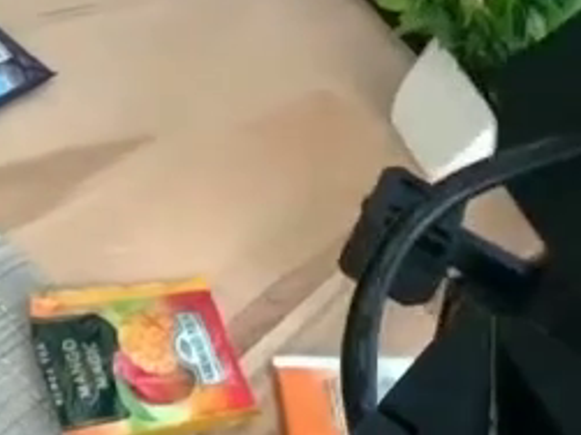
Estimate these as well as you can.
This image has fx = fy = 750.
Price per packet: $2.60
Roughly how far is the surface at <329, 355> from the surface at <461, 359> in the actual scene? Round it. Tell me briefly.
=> ~0.26 metres
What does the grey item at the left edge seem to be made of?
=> It seems to be made of textured fabric.
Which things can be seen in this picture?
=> There are colourful packets, green leaves, a pale object, grey material, and black equipment with a curved cable.
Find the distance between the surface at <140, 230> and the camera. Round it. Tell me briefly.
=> I'd say 0.33 metres.
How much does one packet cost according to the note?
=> $2.60
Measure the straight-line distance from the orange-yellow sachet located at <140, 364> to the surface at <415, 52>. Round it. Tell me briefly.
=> Straight line: 0.33 metres.
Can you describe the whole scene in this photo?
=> A few colourful packets lie on a tan surface, with some grey material at the left edge. Green leaves and a pale object are near the top right. Black equipment with a curved cable fills much of the right side.
